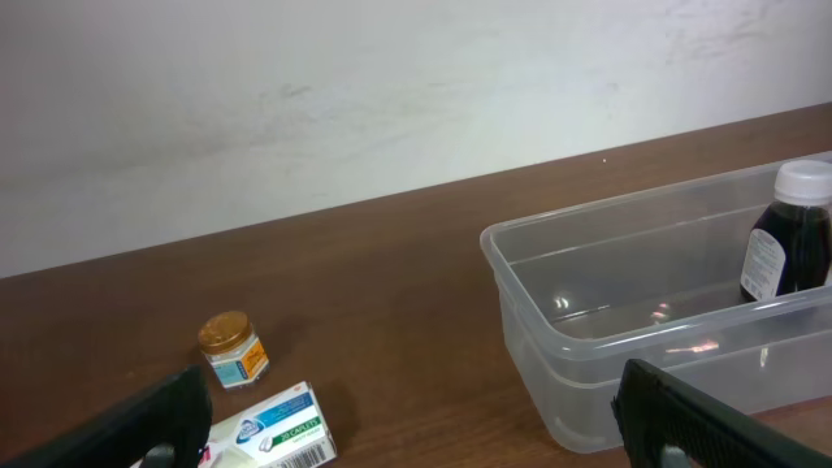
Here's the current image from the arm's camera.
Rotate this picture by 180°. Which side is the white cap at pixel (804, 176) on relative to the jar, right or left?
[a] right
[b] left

b

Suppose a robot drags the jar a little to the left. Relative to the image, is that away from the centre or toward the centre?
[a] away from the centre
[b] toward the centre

a

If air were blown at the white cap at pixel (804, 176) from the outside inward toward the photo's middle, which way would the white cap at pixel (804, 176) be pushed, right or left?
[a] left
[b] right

a

